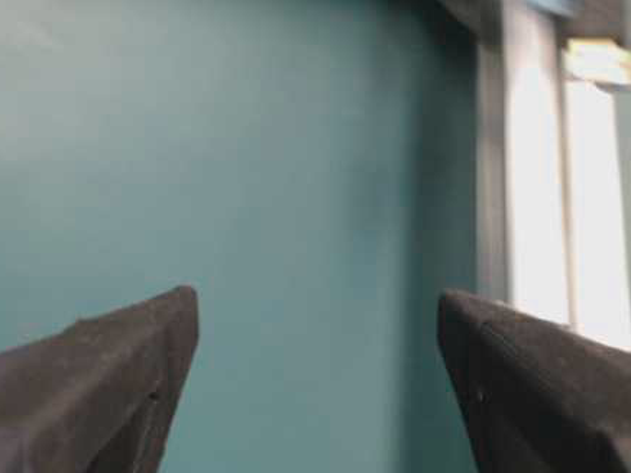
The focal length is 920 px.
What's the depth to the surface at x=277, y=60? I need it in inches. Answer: approx. 11.1 inches
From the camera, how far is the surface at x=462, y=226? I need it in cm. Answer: approx. 28.4 centimetres
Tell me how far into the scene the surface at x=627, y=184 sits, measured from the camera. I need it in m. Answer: approx. 0.300 metres
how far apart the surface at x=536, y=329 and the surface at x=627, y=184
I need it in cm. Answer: approx. 18.5 centimetres
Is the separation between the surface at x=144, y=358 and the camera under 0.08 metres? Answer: no
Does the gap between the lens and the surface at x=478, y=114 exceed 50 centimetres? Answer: no
